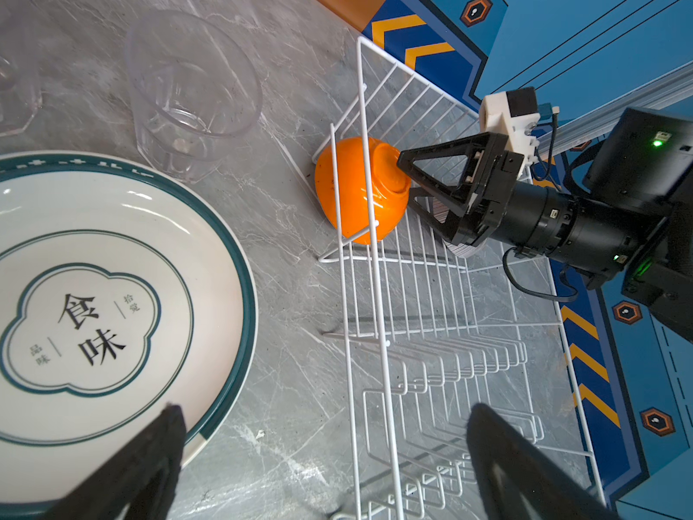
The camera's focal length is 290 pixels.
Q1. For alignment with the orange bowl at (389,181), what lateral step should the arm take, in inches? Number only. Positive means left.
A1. -2.5

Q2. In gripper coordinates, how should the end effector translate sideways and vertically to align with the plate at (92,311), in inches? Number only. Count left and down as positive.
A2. [+5.7, +0.9]

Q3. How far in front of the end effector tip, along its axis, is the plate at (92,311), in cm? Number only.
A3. 8.8

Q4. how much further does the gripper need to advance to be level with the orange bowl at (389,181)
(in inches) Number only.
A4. 8.9

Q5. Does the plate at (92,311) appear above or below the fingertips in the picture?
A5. above

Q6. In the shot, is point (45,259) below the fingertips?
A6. no

